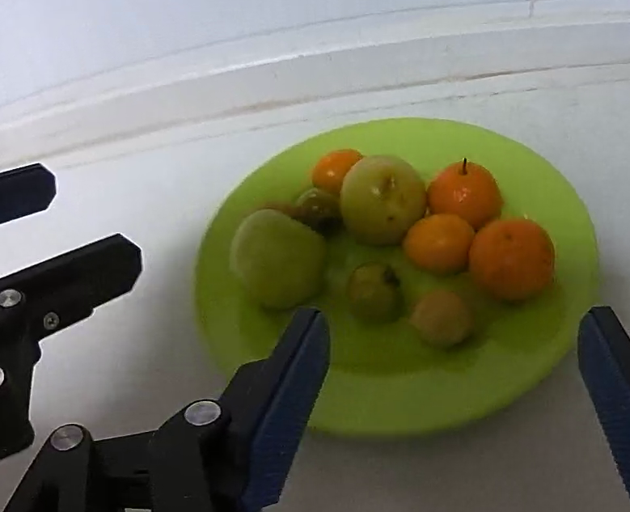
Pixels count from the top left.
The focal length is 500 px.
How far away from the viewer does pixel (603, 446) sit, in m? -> ~0.180 m
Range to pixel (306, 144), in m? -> ~0.336 m
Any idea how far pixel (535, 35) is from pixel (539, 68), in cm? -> ~3.3 cm
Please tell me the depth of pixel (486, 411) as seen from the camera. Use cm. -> ~19.0 cm
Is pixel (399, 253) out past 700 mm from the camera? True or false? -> False
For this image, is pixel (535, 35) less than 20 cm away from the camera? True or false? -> False
